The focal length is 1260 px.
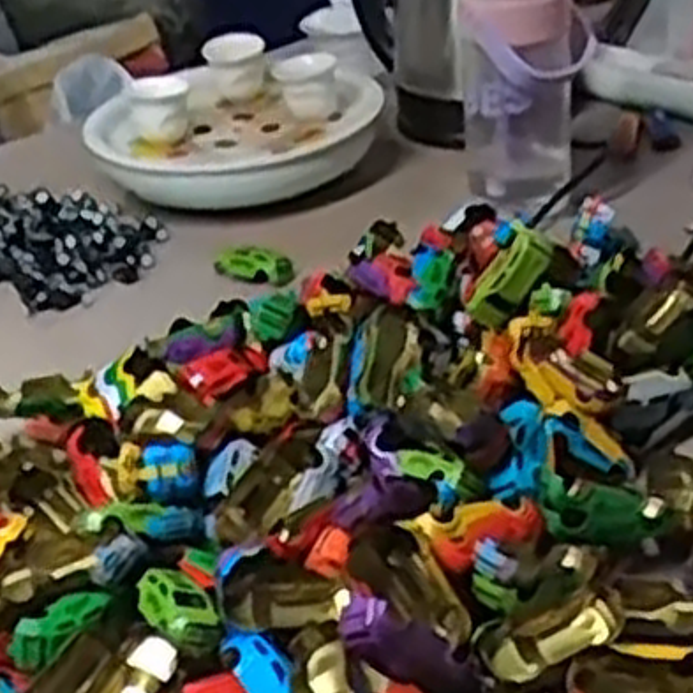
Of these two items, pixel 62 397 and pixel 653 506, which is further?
pixel 62 397

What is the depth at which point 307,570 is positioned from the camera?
1.938 ft

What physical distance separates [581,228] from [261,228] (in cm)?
28.2

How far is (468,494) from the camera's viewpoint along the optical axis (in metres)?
0.62

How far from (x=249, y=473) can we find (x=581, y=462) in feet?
0.57

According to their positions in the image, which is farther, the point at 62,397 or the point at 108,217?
the point at 108,217

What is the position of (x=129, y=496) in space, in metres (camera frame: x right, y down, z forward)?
(-0.112, 0.078, 0.656)

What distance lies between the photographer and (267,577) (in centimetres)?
57.4

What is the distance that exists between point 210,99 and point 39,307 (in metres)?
0.30

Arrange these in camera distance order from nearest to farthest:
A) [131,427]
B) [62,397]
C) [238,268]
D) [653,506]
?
1. [653,506]
2. [131,427]
3. [62,397]
4. [238,268]

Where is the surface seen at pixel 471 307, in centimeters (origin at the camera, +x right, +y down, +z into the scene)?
(7.6, -2.3, 76.3)

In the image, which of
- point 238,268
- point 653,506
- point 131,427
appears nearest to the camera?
point 653,506

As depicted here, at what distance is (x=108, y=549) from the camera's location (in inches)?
24.48

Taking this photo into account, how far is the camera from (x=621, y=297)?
778 mm

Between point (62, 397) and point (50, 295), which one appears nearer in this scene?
point (62, 397)

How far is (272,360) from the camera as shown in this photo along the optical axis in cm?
76.0

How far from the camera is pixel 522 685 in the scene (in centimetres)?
53.9

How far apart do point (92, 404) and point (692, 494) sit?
1.126ft

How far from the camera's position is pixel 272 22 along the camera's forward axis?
8.509ft

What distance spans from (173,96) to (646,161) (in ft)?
1.29

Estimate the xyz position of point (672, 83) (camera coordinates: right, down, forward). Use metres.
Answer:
(0.276, -0.221, 1.078)

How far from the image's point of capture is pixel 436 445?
0.65 meters

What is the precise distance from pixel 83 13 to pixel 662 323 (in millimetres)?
2011
